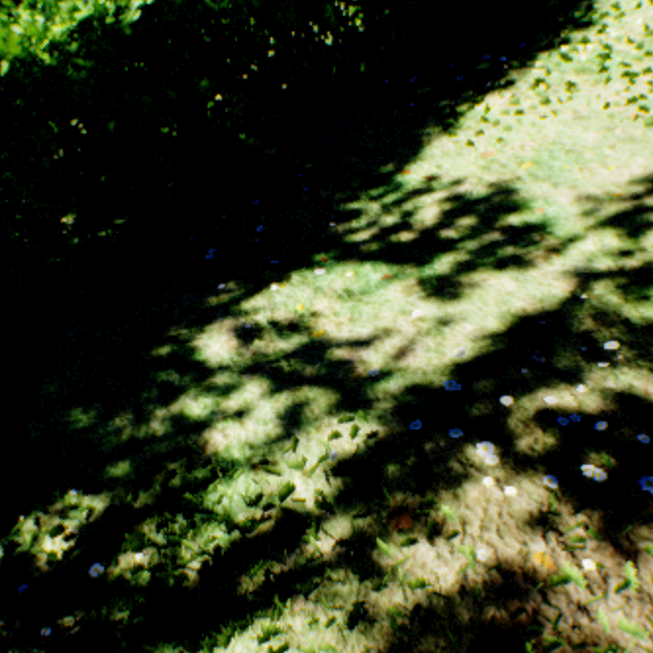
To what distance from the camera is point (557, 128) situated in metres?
6.06

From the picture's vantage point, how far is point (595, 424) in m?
3.53

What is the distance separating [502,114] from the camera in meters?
6.45

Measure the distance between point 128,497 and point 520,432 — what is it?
2317mm

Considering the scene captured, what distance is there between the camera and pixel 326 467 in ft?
12.0

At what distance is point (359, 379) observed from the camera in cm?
414

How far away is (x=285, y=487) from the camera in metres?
3.51

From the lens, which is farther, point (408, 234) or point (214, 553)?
point (408, 234)

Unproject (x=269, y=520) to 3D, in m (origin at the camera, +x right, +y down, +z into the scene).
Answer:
(-0.33, 1.09, 3.46)

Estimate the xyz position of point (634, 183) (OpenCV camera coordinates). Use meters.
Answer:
(2.39, -1.12, 5.18)

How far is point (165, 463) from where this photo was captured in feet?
12.8

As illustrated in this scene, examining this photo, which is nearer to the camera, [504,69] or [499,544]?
[499,544]

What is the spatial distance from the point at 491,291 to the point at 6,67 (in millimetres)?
3912

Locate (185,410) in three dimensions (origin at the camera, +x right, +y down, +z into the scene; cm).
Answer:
(-98, 58, 422)

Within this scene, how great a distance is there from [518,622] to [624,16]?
728 cm

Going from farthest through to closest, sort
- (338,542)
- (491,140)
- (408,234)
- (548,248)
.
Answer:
1. (491,140)
2. (408,234)
3. (548,248)
4. (338,542)

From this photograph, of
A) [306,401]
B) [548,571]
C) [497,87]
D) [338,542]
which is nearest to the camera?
[548,571]

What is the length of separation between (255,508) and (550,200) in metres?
3.43

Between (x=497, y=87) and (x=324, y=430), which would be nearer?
(x=324, y=430)

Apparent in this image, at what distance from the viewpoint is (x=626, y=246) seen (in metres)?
4.64

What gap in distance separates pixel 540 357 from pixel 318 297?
1.69m

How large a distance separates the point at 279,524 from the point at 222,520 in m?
0.34

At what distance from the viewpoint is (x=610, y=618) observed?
2.81m
